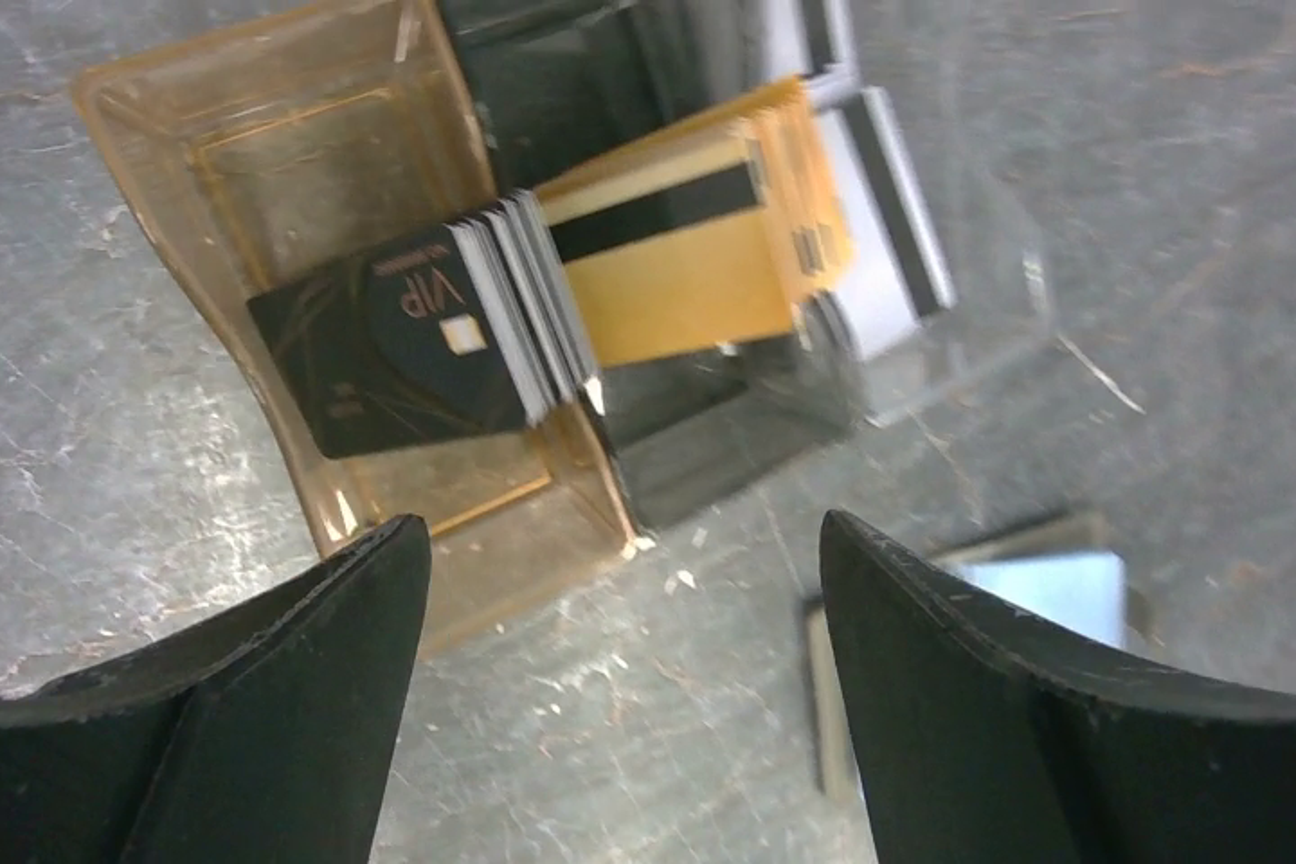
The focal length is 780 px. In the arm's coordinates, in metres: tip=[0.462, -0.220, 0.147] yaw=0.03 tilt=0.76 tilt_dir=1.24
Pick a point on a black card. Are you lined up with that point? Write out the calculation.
Black card: pixel (373, 328)
Going straight down, the gripper lands at: (506, 421)
Error right in the image ≈ -0.042 m
Error up in the image ≈ 0.035 m
Image right, in the arm's axes = (cos(yaw), sin(yaw)) = (cos(0.03), sin(0.03)) = (1.000, 0.030)
Image up, in the arm's axes = (-sin(yaw), cos(yaw)) = (-0.030, 1.000)
Move = error right × image right + error up × image up = -0.042 × (1.000, 0.030) + 0.035 × (-0.030, 1.000) = (-0.043, 0.034) m
Goal = tip + move = (0.462, -0.220) + (-0.043, 0.034) = (0.419, -0.186) m
Distance to move = √((-0.043)² + 0.034²) = 0.055 m
Lined up (within 0.02 m)? 0.055 ≥ 0.02, so no
